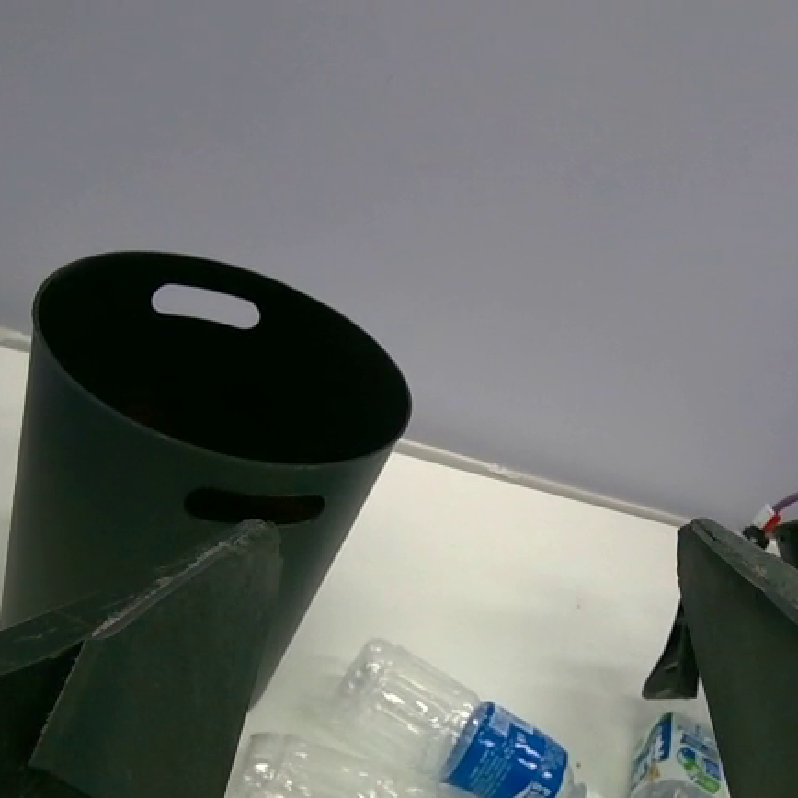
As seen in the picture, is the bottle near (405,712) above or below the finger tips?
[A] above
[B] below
B
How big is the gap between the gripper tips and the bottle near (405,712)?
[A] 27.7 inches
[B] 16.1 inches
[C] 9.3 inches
B
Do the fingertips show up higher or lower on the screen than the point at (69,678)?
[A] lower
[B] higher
B
